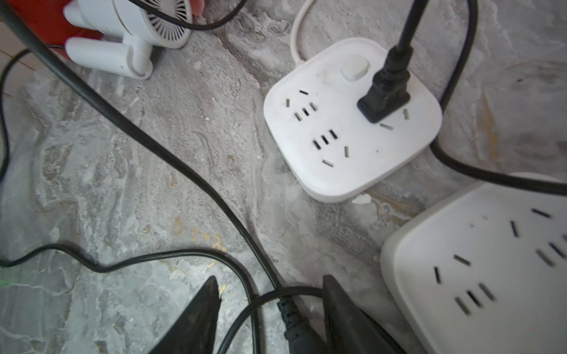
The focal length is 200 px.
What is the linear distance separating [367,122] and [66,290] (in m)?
0.301

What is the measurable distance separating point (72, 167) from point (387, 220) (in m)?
0.336

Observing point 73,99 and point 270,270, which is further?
point 73,99

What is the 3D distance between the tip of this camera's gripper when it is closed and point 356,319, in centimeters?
4.3

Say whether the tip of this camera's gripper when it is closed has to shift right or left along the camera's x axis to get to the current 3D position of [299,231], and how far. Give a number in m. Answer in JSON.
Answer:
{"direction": "right", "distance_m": 0.020}

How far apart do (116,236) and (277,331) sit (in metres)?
0.202

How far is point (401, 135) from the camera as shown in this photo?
120 mm

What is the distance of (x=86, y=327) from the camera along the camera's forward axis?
0.576ft

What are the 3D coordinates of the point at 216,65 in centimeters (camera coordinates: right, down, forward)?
(-6.1, -11.2, 21.9)

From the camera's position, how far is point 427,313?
95 mm

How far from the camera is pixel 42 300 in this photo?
19.6cm

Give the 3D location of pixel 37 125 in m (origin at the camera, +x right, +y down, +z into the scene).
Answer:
(-0.334, -0.065, 0.282)

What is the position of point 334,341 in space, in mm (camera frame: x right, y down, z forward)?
(24, 59, 75)

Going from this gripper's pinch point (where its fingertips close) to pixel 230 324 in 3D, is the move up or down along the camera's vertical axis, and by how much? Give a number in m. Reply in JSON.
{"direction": "down", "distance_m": 0.053}

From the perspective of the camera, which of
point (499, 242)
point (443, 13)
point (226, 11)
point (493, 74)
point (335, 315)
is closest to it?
point (335, 315)

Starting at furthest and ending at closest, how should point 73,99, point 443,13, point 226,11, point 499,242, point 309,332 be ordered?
1. point 73,99
2. point 226,11
3. point 443,13
4. point 309,332
5. point 499,242

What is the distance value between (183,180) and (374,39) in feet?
0.695

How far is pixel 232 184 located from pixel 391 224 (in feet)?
0.411

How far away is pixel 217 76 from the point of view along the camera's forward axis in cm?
21.4

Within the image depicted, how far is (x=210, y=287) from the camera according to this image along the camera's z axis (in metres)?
0.079

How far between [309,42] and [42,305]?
0.357 m

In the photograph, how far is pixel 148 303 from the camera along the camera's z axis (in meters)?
0.166

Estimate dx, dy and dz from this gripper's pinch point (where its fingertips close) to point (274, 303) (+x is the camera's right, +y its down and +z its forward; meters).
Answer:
(0.000, -0.006, -0.022)

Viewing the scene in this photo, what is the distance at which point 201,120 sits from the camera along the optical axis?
0.666 feet

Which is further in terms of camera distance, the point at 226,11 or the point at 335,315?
the point at 226,11

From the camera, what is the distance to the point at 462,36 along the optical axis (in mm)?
156

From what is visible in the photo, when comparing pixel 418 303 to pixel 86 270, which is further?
pixel 86 270
